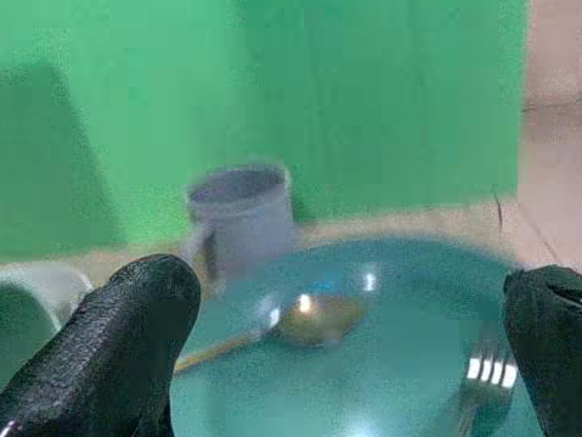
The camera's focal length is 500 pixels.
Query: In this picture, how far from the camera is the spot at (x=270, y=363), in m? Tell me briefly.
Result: The spot at (x=270, y=363) appears at a camera distance of 0.303 m.
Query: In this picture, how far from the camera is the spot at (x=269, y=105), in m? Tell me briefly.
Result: The spot at (x=269, y=105) appears at a camera distance of 0.424 m.
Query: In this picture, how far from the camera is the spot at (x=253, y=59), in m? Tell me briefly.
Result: The spot at (x=253, y=59) appears at a camera distance of 0.407 m.
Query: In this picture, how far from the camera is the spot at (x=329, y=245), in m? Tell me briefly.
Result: The spot at (x=329, y=245) appears at a camera distance of 0.374 m.
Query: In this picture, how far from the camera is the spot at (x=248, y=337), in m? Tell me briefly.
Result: The spot at (x=248, y=337) appears at a camera distance of 0.315 m.
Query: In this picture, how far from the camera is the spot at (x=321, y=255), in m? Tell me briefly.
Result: The spot at (x=321, y=255) appears at a camera distance of 0.369 m.
